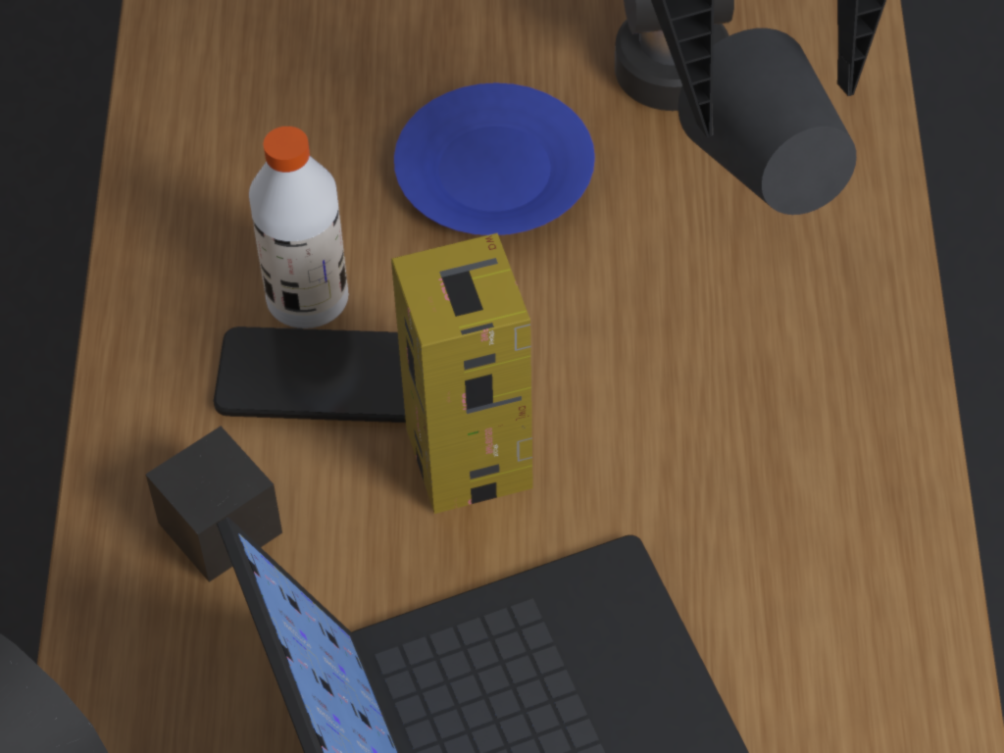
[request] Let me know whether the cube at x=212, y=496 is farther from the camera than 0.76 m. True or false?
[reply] true
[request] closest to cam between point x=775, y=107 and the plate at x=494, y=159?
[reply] Point x=775, y=107.
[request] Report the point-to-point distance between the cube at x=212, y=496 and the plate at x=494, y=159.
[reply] The distance is about 0.39 m.
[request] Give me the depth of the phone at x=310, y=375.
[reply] Around 1.64 m.
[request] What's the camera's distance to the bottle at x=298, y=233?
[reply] About 1.59 m from the camera.
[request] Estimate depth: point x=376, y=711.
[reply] Depth: 1.47 m.
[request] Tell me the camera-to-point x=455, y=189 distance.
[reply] Point x=455, y=189 sits about 1.75 m away.
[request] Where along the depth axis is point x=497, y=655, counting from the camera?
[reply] 1.51 m, roughly.
